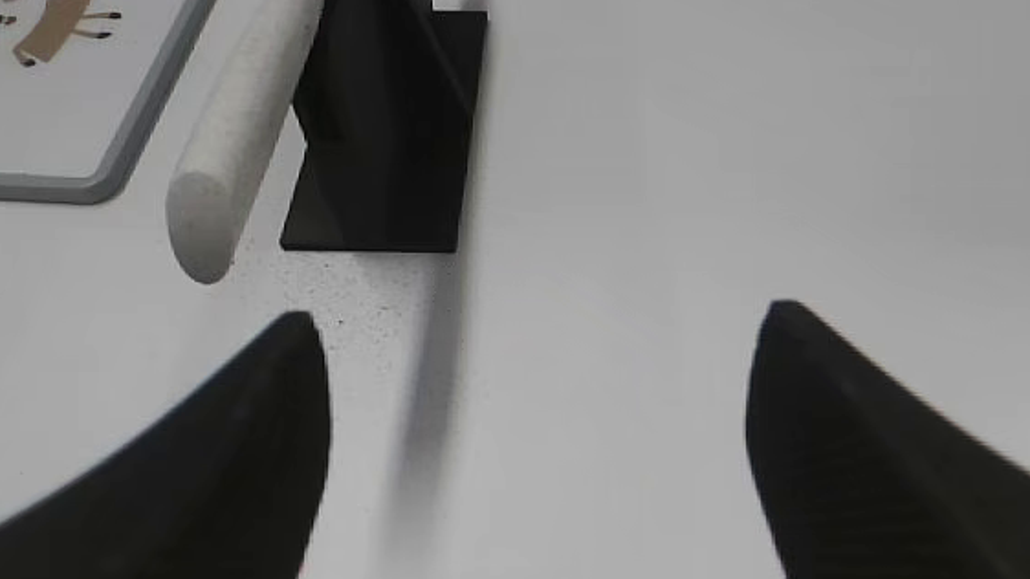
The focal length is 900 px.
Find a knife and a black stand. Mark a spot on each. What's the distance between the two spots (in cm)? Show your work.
Knife: at (255, 98), depth ≈ 25.0 cm
Black stand: at (394, 61), depth ≈ 39.0 cm
Difference in the image plane ≈ 3.4 cm
Depth difference = 39.0 − 25.0 = 14.0 cm
Distance = √(difference in the image plane² + depth difference²) = √(3.4² + 14.0²) = 14.4 cm
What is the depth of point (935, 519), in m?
0.074
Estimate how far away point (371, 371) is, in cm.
35.8
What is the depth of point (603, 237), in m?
0.394
